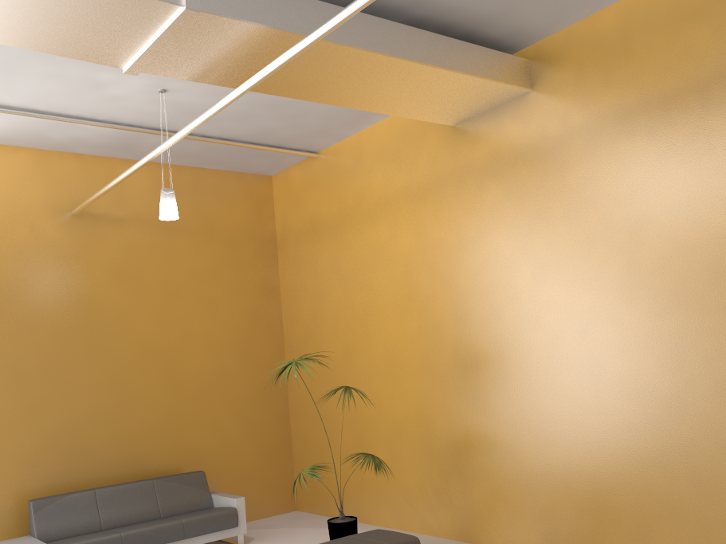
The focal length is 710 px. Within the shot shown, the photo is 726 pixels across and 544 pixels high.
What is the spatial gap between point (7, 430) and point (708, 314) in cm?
660

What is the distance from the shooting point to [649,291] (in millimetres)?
5475

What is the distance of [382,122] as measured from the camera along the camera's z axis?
7.95m

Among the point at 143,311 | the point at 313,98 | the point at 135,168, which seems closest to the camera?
the point at 313,98

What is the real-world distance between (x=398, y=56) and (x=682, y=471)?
3734 mm

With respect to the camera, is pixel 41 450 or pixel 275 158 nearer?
pixel 41 450

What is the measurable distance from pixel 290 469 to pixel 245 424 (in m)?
0.89

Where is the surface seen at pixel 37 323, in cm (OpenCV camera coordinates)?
(-350, 56, 753)

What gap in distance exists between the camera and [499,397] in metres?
6.59

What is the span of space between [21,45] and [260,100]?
2.81m

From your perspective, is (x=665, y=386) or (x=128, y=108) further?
(x=128, y=108)

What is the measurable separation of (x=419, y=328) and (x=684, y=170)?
3104 mm

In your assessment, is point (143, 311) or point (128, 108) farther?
point (143, 311)

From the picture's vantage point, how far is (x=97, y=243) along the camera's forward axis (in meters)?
8.08

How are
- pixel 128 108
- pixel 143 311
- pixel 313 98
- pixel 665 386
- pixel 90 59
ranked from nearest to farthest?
1. pixel 90 59
2. pixel 665 386
3. pixel 313 98
4. pixel 128 108
5. pixel 143 311

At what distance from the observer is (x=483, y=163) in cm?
679

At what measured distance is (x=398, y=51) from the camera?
535 cm

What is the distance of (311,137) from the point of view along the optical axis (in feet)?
27.3

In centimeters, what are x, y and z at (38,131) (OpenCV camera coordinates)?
(-339, -146, 733)

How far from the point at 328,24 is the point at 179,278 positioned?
5.18m

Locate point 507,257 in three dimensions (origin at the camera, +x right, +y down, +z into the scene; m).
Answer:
(1.33, -0.13, 6.55)

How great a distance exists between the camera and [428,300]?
7.34 meters

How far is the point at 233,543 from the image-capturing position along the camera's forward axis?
7.58 meters
